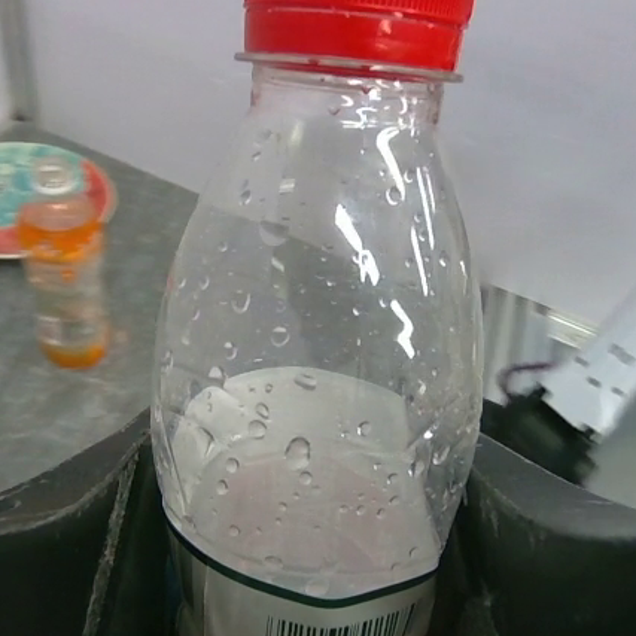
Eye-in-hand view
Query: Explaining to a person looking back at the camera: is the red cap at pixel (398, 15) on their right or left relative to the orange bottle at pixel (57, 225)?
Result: left
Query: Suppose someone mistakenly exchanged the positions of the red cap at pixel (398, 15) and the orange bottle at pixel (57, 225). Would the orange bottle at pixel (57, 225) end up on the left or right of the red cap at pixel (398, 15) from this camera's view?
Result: right
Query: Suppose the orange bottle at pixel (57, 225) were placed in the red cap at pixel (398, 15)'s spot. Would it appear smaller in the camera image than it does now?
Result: no
